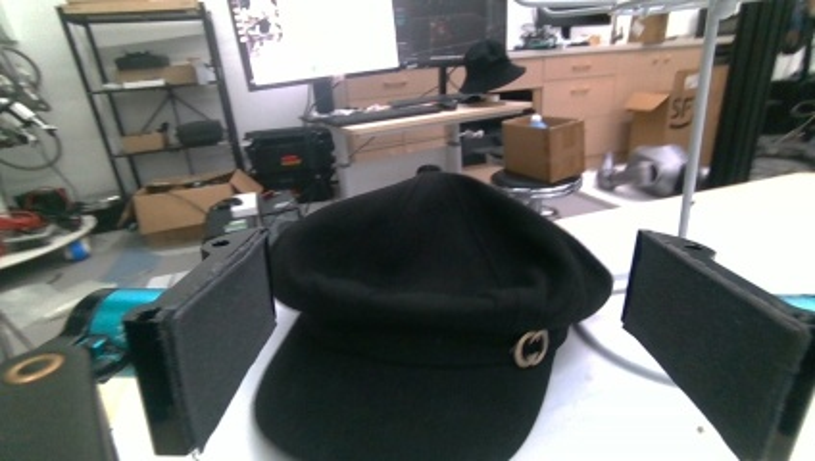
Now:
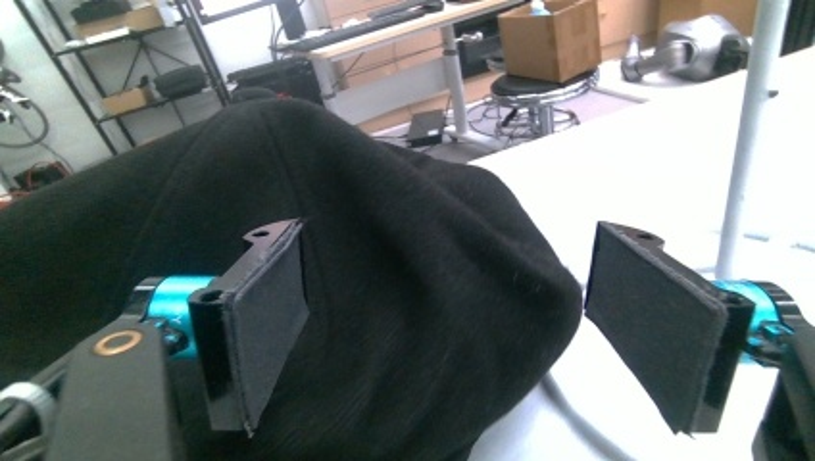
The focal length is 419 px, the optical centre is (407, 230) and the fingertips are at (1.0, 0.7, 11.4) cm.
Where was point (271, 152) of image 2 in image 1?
[452, 199]
